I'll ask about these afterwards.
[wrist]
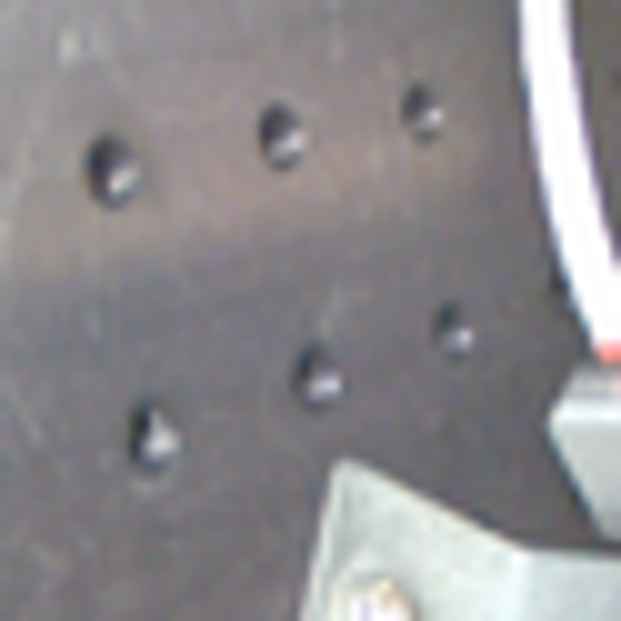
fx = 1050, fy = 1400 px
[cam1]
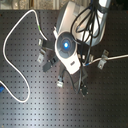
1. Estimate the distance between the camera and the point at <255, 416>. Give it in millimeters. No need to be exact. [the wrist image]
133
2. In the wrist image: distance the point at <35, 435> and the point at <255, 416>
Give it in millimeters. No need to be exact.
29
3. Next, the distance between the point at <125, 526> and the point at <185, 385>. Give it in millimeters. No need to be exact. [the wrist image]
15
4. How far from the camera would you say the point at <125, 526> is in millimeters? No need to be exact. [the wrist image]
122
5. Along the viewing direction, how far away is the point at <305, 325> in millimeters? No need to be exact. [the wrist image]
138
